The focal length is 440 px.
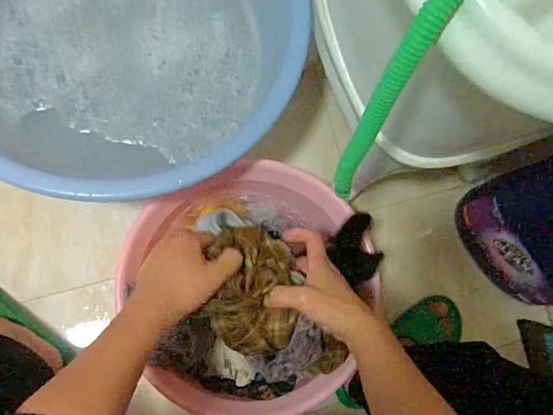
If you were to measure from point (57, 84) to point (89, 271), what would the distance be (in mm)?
276

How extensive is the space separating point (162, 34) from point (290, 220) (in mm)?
340

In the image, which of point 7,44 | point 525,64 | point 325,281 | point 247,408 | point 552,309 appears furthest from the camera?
point 552,309

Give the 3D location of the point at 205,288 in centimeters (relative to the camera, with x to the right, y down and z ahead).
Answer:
(-6.9, 8.2, 43.2)

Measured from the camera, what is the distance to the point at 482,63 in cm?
30.1

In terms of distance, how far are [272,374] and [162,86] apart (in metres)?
0.453

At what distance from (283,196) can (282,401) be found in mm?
305

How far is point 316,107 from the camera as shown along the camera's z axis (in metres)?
0.753

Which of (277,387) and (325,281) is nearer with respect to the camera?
(325,281)

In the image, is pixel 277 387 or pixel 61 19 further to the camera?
pixel 61 19

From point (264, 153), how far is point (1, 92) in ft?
1.266

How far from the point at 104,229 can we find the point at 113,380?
405mm

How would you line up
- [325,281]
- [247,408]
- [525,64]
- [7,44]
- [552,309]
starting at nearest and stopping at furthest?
[525,64] → [325,281] → [247,408] → [7,44] → [552,309]

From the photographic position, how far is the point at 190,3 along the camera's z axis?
28.77 inches

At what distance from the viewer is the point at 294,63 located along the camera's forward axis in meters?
0.594

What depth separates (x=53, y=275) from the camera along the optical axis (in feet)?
2.230

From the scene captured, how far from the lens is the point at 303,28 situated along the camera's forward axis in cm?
60.5

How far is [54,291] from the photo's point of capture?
26.63 inches

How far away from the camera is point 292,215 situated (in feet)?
2.307

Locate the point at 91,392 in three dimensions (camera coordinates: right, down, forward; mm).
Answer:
(-139, 140, 320)

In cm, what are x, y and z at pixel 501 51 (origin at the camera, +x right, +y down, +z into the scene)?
(14.3, -9.7, 29.5)

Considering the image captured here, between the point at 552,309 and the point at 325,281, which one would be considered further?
the point at 552,309

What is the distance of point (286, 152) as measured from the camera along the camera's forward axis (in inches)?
30.47
